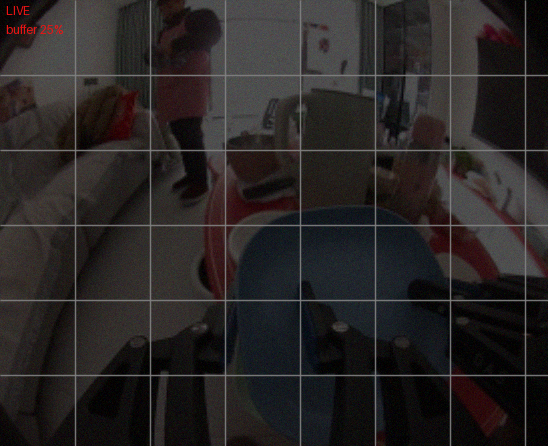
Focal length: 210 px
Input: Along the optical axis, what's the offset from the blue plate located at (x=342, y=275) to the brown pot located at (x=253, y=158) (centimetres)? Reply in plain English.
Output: I'd say 29.9 cm.
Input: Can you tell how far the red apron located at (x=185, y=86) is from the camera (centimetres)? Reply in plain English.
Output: Its depth is about 92.9 cm.
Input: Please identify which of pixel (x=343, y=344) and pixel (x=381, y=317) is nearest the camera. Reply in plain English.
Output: Pixel (x=343, y=344).
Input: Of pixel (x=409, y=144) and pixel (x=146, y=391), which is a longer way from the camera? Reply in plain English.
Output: Pixel (x=409, y=144).
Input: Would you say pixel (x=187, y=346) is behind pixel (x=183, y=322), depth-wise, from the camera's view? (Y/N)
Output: N
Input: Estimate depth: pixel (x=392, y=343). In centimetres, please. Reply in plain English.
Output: Maybe 6.2 cm.
